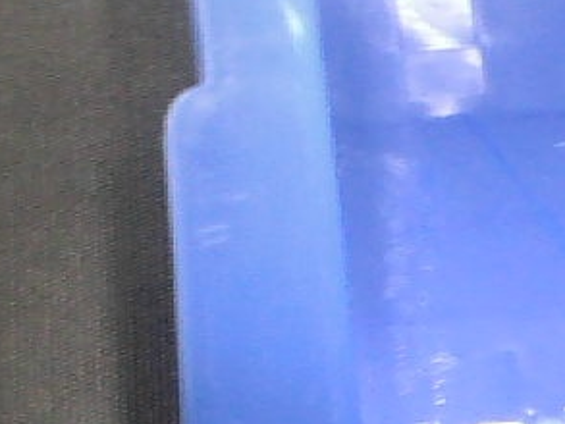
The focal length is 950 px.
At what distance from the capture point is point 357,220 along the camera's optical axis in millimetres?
294

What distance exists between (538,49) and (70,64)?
0.503 ft

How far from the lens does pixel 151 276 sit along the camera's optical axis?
306 mm

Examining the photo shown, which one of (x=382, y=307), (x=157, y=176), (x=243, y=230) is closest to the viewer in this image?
(x=243, y=230)

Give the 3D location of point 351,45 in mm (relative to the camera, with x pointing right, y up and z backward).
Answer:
(22, 54, -307)

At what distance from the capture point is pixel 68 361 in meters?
0.302

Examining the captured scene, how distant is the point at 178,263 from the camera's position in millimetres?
139

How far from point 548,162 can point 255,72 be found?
0.174 m

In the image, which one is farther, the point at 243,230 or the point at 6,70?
the point at 6,70

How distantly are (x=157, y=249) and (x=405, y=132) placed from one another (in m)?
0.087

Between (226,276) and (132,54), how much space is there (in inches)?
7.81

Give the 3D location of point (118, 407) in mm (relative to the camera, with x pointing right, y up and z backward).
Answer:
(-49, -60, -298)

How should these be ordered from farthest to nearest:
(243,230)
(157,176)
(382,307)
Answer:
(157,176)
(382,307)
(243,230)

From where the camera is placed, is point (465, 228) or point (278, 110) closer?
point (278, 110)

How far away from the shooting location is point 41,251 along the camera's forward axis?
31.0 centimetres

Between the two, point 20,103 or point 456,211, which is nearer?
point 456,211

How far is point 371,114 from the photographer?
302mm

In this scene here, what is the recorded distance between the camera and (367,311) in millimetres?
288

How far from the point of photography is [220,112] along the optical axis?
0.144m

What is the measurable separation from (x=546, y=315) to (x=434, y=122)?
0.070 m

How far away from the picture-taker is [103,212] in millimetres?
312

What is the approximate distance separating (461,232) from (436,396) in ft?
0.167

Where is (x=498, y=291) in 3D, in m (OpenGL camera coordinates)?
(0.066, -0.025, -0.287)
